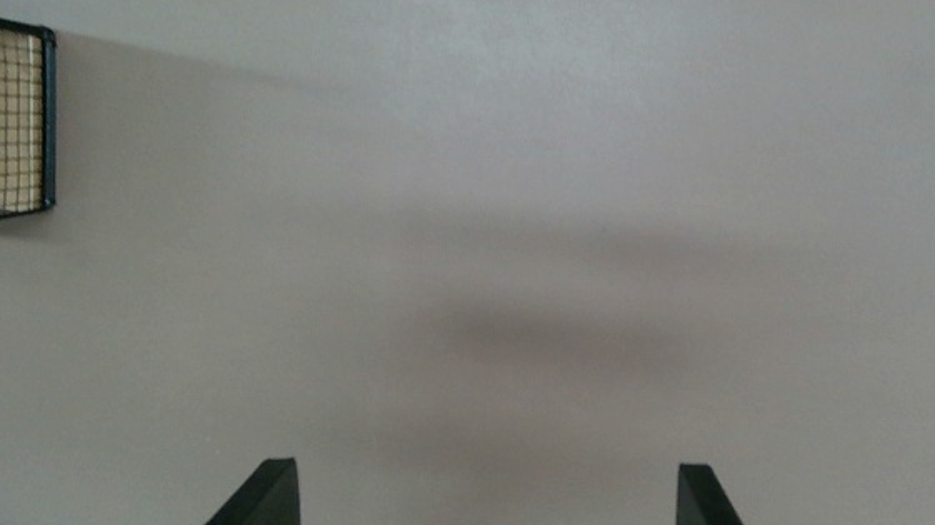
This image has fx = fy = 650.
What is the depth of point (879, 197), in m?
0.56
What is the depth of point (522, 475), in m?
0.62
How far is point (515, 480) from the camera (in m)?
0.62
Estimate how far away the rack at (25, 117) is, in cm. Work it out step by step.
True size ≈ 15.9 cm
Opposite edges: (28, 24), (28, 214)
Size in the image = 214 − 24 = 190 px
Distance from the camera = focal length × true size ÷ size in the image = 650 × 15.9 ÷ 190 = 54.4 cm
